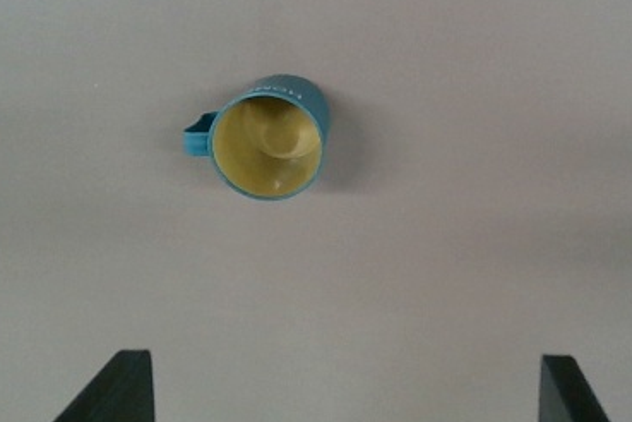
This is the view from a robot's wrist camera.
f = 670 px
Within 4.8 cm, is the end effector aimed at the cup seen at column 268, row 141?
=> nope
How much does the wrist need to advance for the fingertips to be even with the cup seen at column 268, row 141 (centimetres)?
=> around 40.5 cm
